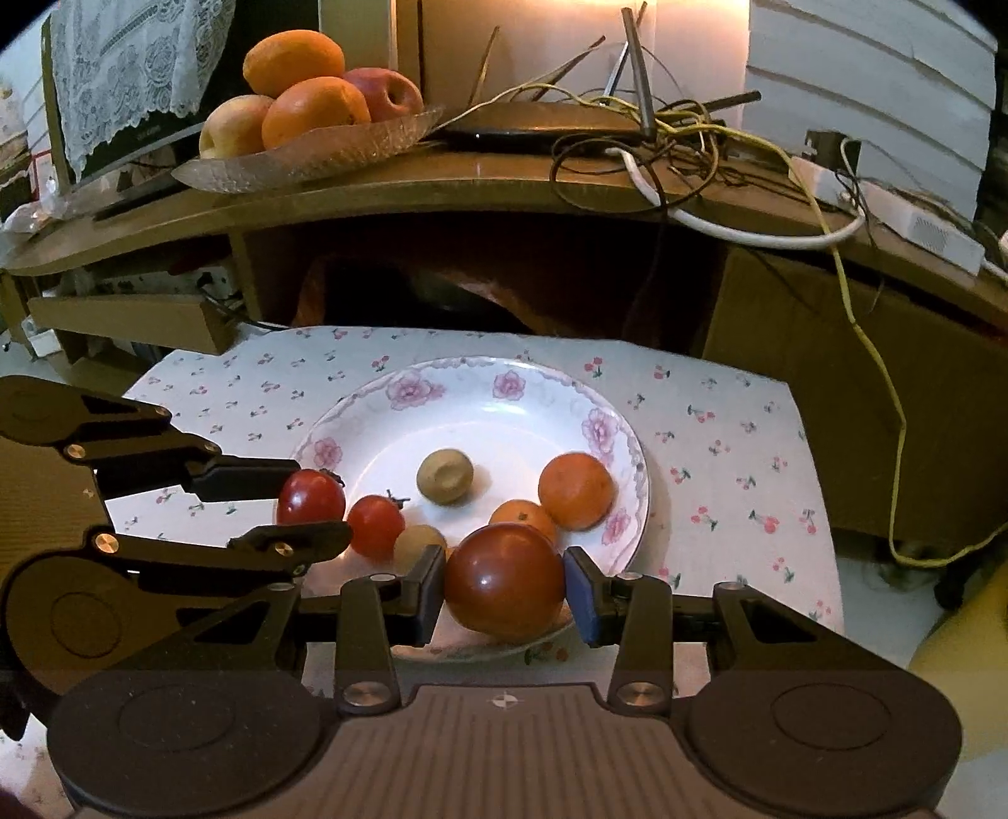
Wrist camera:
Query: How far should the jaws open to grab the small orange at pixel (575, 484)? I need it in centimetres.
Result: 3.3 cm.
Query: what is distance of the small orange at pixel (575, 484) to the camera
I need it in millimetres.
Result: 207 mm.
